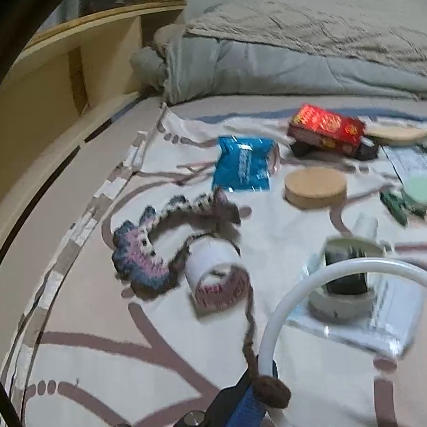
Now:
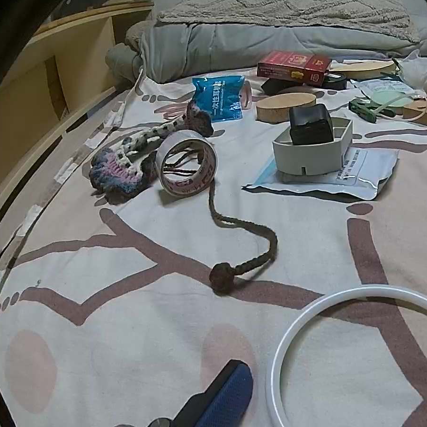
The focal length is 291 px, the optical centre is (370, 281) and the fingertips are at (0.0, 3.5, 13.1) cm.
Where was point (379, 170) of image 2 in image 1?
[405, 318]
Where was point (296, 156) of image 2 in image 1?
[329, 303]
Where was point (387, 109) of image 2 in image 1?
[419, 208]
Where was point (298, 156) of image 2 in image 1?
[332, 303]
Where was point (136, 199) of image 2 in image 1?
[165, 298]
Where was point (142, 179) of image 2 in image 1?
[169, 276]
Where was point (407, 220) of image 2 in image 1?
[425, 383]
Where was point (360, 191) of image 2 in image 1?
[387, 345]
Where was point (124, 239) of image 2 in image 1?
[162, 356]
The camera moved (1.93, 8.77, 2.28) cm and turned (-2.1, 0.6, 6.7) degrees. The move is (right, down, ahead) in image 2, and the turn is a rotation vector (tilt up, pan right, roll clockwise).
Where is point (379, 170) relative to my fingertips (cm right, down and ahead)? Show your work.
In image 1: (405, 318)
Lens distortion: small
Without the rotation = (405, 318) rotated by (2.1, -0.6, -6.7) degrees = (405, 303)
Disparity in y = 303 − 170 = 133 px
Pixels from centre = 303 − 281 = 22 px
Depth = (focal length × move down − pixels from centre × move ahead) / disparity = (291 × 8.77 − 22 × 2.28) / 133 = (2552.07 − 50.16) / 133 = 2501.91 / 133 = 18.8 cm
Right of the camera ≈ 0.6 cm
Down from the camera ≈ -7.6 cm
Offset = (right, down, depth) − fingertips = (0.6, -7.6, 18.8) − (0.0, 3.5, 13.1) = (0.6, -11.1, 5.7) cm
Between the fingers? no
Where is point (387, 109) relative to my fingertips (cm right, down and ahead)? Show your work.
In image 1: (419, 208)
Lens distortion: too large to triangulate
Depth by eye ≈ 26.3 cm
Right of the camera ≈ 1.7 cm
Down from the camera ≈ -17.9 cm
Offset = (right, down, depth) − fingertips = (1.7, -17.9, 26.3) − (0.0, 3.5, 13.1) = (1.7, -21.4, 13.2) cm
Between the fingers? no
